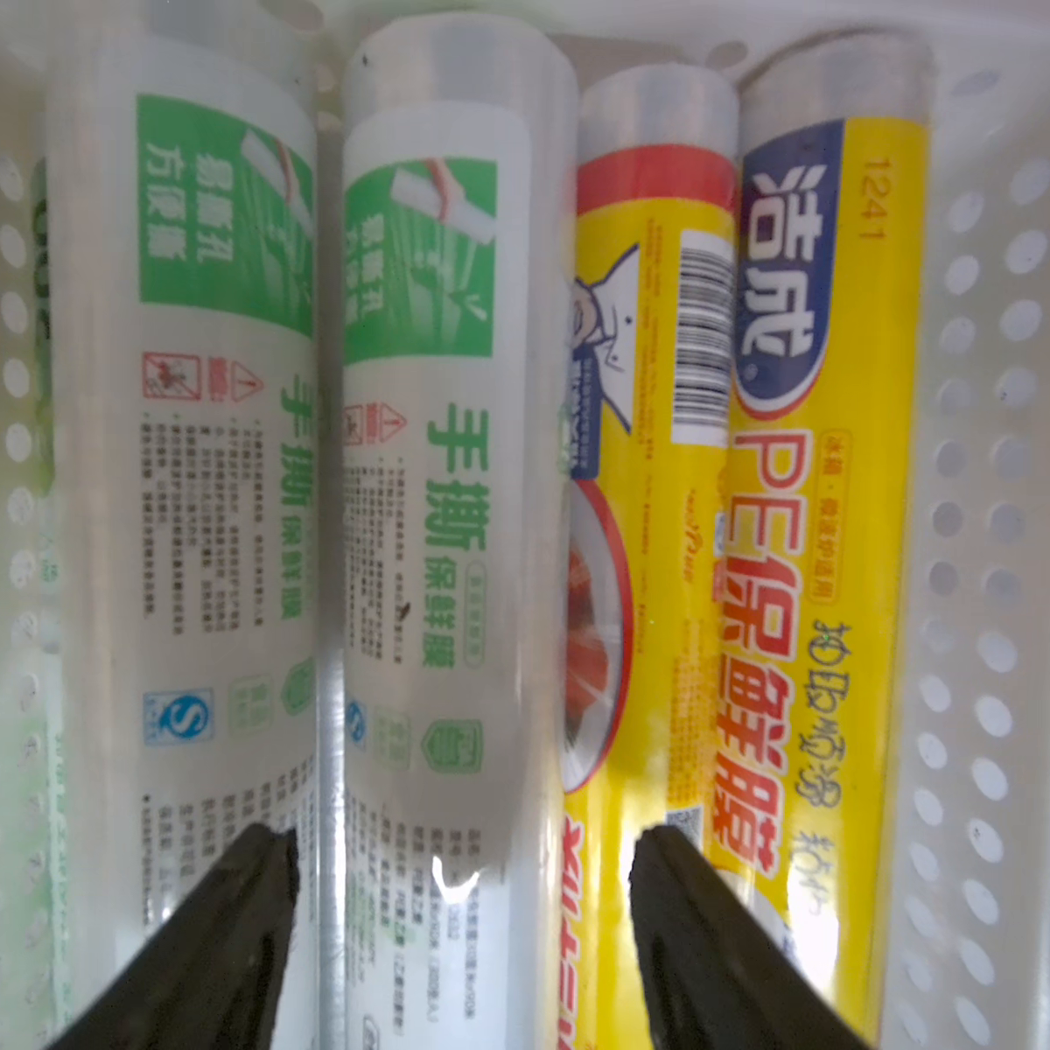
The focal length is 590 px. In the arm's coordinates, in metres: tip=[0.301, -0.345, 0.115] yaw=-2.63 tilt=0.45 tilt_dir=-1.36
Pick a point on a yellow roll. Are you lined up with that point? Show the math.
Yellow roll: pixel (828, 546)
Spot straight below the gripper: (452, 800)
Error right in the image ≈ 0.085 m
Error up in the image ≈ 0.044 m
Image right, in the arm's axes = (cos(yaw), sin(yaw)) = (cos(-2.63), sin(-2.63)) = (-0.872, -0.490)
Image up, in the arm's axes = (-sin(yaw), cos(yaw)) = (0.490, -0.872)
Move = error right × image right + error up × image up = 0.085 × (-0.872, -0.490) + 0.044 × (0.490, -0.872) = (-0.053, -0.080) m
New position = tip + move = (0.301, -0.345) + (-0.053, -0.080) = (0.248, -0.425) m
Distance to move = √((-0.053)² + (-0.080)²) = 0.096 m
Lined up (within 0.02 m)? 0.096 ≥ 0.02, so no
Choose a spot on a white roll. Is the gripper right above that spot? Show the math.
White roll: pixel (437, 454)
Spot straight below the gripper: (452, 800)
Error right in the image ≈ -0.003 m
Error up in the image ≈ 0.061 m
Image right, in the arm's axes = (cos(yaw), sin(yaw)) = (cos(-2.63), sin(-2.63)) = (-0.872, -0.490)
Image up, in the arm's axes = (-sin(yaw), cos(yaw)) = (0.490, -0.872)
Move = error right × image right + error up × image up = -0.003 × (-0.872, -0.490) + 0.061 × (0.490, -0.872) = (0.033, -0.052) m
New position = tip + move = (0.301, -0.345) + (0.033, -0.052) = (0.334, -0.397) m
Distance to move = √(0.033² + (-0.052)²) = 0.062 m
Lined up (within 0.02 m)? 0.062 ≥ 0.02, so no
